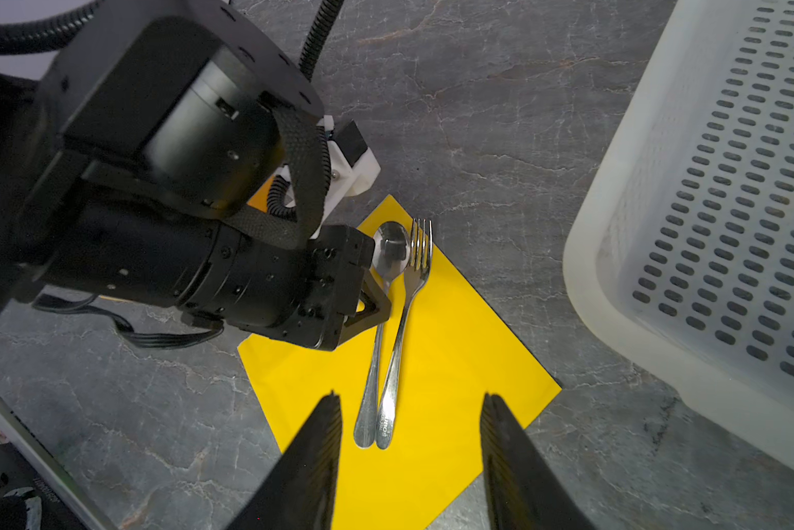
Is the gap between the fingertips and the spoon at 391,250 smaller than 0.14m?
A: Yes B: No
B: No
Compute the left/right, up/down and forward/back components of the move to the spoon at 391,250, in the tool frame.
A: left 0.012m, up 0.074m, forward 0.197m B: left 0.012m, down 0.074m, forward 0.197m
B: left 0.012m, down 0.074m, forward 0.197m
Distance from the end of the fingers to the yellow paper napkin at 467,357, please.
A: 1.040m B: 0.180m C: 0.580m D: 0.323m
B: 0.180m
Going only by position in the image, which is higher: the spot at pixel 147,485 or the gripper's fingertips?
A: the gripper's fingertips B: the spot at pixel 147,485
A: the gripper's fingertips
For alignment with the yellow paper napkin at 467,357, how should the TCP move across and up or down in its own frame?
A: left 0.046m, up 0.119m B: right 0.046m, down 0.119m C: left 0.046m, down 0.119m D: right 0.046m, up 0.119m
B: right 0.046m, down 0.119m
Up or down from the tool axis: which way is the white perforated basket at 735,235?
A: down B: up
A: down
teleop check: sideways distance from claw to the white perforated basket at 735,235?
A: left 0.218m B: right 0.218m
B: right 0.218m
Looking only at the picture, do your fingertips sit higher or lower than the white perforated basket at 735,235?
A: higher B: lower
B: lower
